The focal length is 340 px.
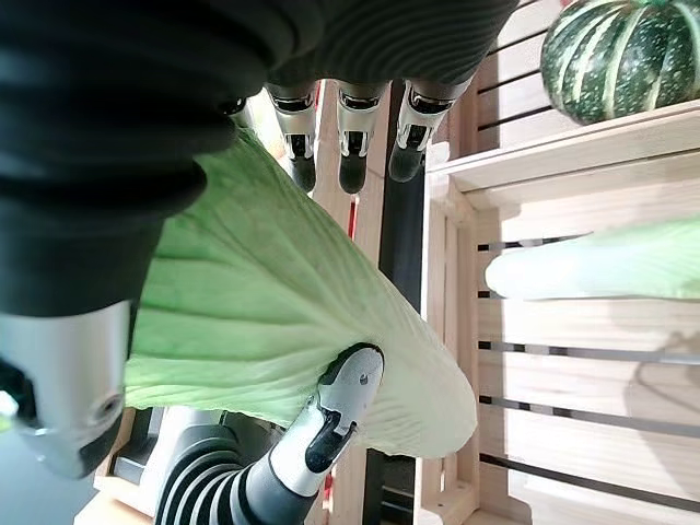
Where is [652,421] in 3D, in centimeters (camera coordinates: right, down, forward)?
(37.4, 16.9, 40.3)

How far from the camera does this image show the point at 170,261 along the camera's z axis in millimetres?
79

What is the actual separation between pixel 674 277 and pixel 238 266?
0.483 m

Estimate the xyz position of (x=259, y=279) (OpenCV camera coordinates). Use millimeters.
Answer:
(-19, 1, 90)

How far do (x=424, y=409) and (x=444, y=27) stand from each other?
0.510 ft

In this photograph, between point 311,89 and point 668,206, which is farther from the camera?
point 668,206

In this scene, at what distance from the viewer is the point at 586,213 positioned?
1.598 feet

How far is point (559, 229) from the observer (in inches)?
19.93

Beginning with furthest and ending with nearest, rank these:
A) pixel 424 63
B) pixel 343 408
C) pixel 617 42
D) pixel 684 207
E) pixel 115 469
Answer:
pixel 115 469 > pixel 684 207 > pixel 617 42 > pixel 343 408 > pixel 424 63

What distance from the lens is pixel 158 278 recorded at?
79mm

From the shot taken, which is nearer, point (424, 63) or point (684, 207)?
point (424, 63)

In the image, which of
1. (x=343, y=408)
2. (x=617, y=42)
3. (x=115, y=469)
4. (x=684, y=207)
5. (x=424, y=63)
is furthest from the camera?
(x=115, y=469)

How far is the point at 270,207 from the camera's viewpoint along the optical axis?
3.68 inches

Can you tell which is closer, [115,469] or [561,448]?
[561,448]

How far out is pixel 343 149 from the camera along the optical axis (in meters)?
0.171

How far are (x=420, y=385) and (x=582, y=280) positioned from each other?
377 mm

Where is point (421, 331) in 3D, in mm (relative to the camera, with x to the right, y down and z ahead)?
(36, 22, 138)

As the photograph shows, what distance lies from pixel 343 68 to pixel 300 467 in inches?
5.23

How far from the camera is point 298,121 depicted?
5.47 inches

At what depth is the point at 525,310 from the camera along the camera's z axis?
1.675 ft

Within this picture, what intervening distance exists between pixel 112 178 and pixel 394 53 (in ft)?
0.207

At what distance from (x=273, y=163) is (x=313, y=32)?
43mm

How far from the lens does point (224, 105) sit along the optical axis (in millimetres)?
60
